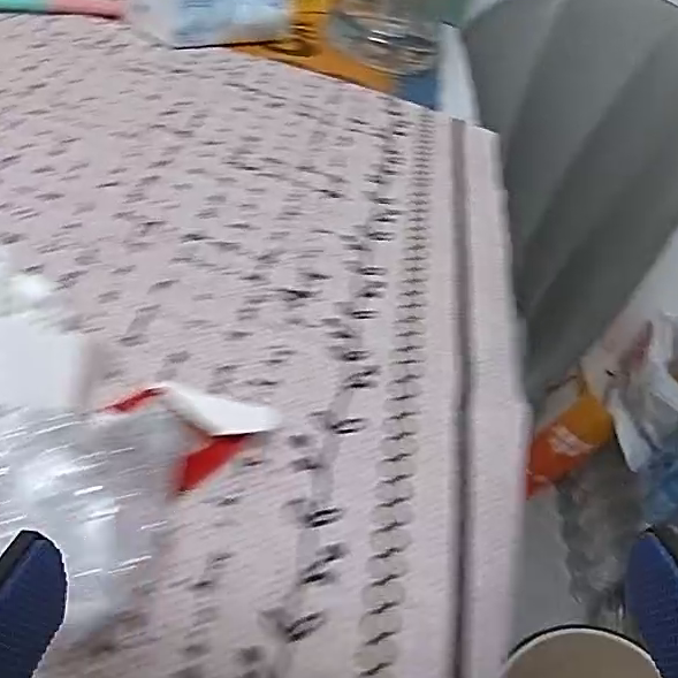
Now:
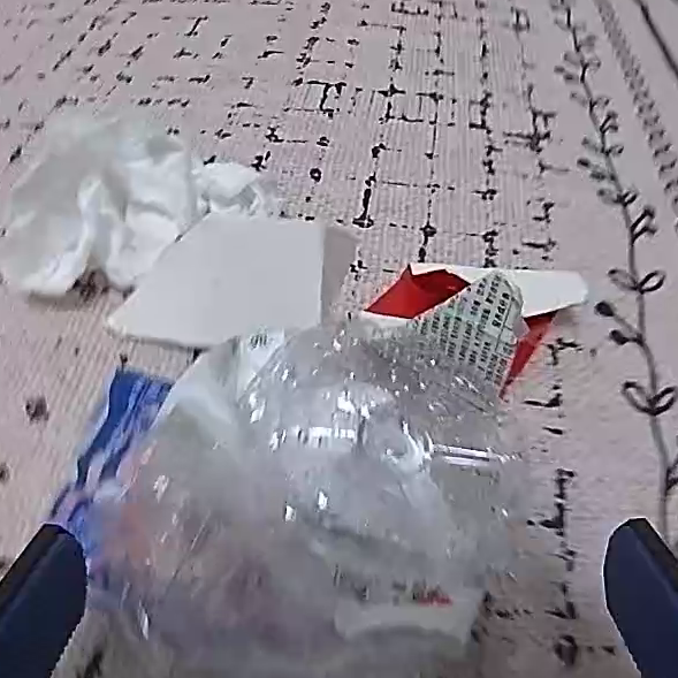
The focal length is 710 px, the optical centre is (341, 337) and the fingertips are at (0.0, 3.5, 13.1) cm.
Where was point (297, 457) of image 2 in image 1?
[13, 492]
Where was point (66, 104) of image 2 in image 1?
out of view
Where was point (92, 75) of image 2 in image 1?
out of view
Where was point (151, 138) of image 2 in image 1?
out of view
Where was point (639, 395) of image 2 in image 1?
[302, 510]
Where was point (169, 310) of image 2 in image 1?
out of view
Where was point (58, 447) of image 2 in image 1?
out of view
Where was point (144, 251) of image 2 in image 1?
out of view
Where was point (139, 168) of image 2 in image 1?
out of view
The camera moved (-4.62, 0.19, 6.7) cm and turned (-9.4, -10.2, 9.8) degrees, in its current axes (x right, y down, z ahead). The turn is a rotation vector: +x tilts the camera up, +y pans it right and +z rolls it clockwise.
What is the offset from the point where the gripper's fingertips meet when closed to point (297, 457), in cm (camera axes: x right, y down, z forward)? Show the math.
Same point in image 1: (13, 492)
Lens distortion: too large to triangulate
Depth: about 12.0 cm
Right of the camera = (x - centre x) * depth / focal length = (297 - 341) * 12.0 / 710 = -0.7 cm
Down from the camera = (y - centre y) * depth / focal length = (457 - 337) * 12.0 / 710 = 2.0 cm
Offset = (right, down, depth) - fingertips = (-0.7, 2.0, 12.0) - (0.0, 3.5, 13.1) = (-0.7, -1.5, -1.1) cm
Between the fingers? maybe
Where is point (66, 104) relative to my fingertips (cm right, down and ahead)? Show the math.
Same point in image 1: out of view, so can't triangulate
Depth: about 28.2 cm
Right of the camera: about -12.0 cm
Down from the camera: about -10.2 cm
Offset = (right, down, depth) - fingertips = (-12.0, -10.2, 28.2) - (0.0, 3.5, 13.1) = (-12.0, -13.7, 15.1) cm
Between the fingers? no
